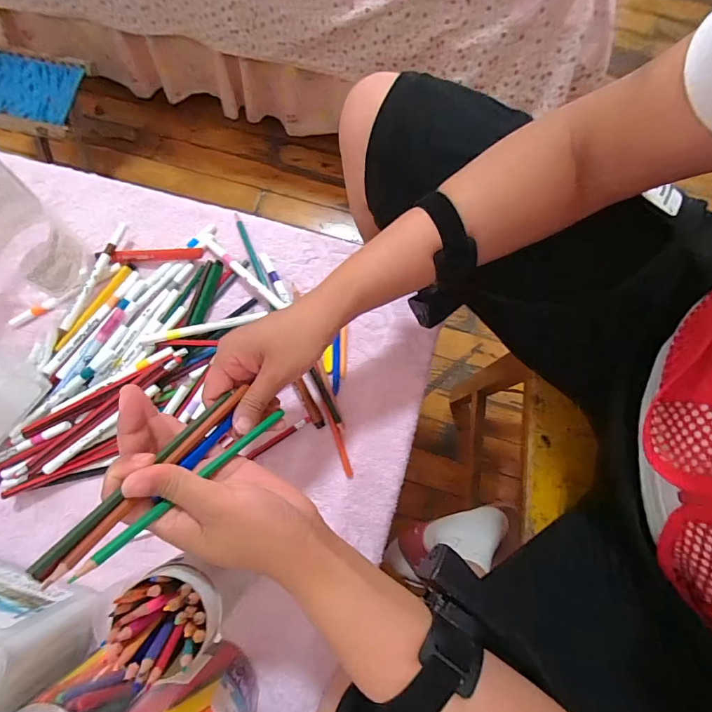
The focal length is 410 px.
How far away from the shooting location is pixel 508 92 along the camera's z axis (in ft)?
2.492

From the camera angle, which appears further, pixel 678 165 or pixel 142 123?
pixel 142 123

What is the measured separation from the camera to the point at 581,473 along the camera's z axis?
456 mm

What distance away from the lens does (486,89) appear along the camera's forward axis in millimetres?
766

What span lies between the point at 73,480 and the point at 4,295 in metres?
0.228

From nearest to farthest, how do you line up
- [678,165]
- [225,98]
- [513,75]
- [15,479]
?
[678,165], [15,479], [513,75], [225,98]

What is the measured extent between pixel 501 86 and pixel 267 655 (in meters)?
0.922

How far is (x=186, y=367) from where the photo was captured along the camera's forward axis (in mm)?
437

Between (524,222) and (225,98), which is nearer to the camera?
(524,222)

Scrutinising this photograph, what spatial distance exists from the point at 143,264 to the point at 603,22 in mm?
787

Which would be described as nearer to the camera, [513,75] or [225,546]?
[225,546]

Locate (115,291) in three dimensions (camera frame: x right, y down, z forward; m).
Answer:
(-0.273, -0.072, 0.449)

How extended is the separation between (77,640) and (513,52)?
0.993 meters

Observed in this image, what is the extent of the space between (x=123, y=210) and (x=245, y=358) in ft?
1.060

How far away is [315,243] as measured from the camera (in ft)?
1.591

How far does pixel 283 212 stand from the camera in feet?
3.435

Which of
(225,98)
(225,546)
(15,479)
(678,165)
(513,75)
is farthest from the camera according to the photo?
(225,98)

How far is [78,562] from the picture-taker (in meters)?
0.202

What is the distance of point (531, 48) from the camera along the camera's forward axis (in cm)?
70.9

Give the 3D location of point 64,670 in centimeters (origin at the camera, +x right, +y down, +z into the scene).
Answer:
(-26.0, 27.9, 33.3)

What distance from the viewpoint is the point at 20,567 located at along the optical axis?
383 mm

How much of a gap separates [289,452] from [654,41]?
60.37 inches

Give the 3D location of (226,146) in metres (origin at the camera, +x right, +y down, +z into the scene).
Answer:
(-0.348, -0.550, 1.088)
